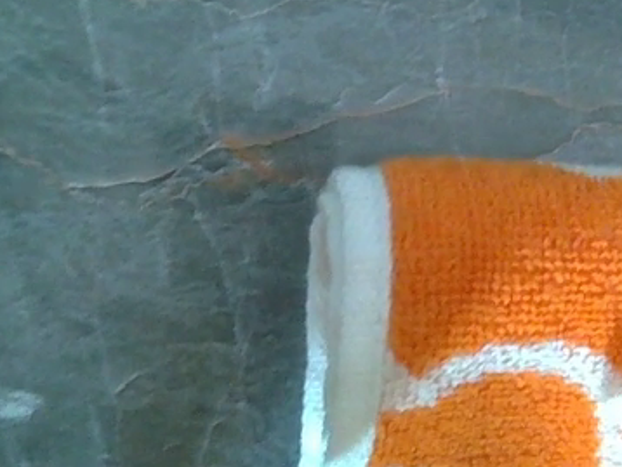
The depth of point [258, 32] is 11.1 cm.
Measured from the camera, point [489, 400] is 10.3 cm away.
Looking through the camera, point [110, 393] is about 11.5 cm away.
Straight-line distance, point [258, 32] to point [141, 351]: 5.5 cm.
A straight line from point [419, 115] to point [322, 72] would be 1.8 cm long.
